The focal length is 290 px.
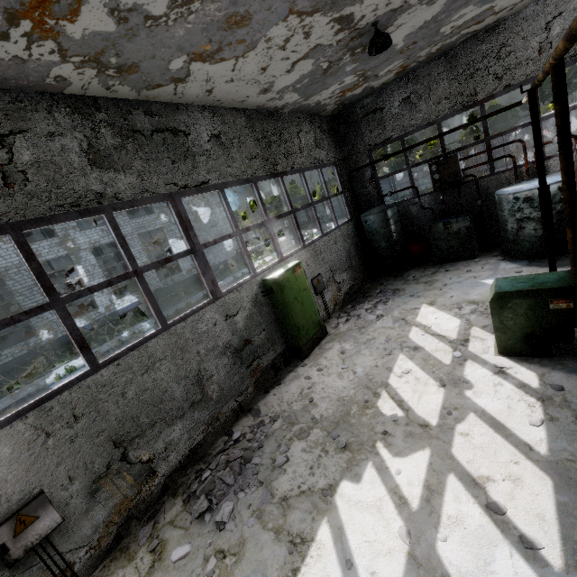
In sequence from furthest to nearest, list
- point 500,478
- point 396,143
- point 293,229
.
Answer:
point 396,143 → point 293,229 → point 500,478

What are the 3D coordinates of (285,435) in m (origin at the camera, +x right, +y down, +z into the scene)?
(-0.06, 2.84, 5.59)

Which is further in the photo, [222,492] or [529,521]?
[222,492]

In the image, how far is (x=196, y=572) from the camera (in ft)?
12.5

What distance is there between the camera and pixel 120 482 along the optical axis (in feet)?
15.4

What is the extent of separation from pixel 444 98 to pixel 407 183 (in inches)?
1356

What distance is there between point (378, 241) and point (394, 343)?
5767 mm

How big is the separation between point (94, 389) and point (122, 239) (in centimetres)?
255

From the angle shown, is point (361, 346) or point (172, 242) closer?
point (361, 346)

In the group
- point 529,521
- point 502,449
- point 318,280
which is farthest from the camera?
point 318,280

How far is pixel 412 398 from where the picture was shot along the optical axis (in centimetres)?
535

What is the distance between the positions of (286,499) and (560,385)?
4585 mm

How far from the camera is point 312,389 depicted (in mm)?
6629

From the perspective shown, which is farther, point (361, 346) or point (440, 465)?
point (361, 346)

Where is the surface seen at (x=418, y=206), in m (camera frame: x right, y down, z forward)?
(5.33, -3.34, 11.80)

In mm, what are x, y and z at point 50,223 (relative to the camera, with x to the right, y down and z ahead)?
(-3645, -999, 4410)

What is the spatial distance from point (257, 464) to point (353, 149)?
12.0 metres

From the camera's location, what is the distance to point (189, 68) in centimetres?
528

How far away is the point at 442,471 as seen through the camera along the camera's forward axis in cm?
392

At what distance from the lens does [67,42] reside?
149 inches

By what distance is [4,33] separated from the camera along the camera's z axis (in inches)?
132

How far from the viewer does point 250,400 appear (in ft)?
22.9

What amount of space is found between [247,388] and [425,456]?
4058 mm
